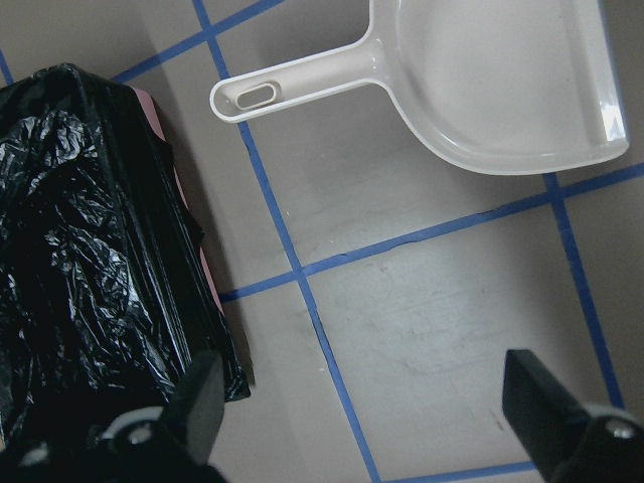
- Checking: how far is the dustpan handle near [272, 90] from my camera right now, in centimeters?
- 34.4cm
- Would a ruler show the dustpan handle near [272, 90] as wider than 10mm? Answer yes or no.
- Yes
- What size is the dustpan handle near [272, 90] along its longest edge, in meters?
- 0.128m
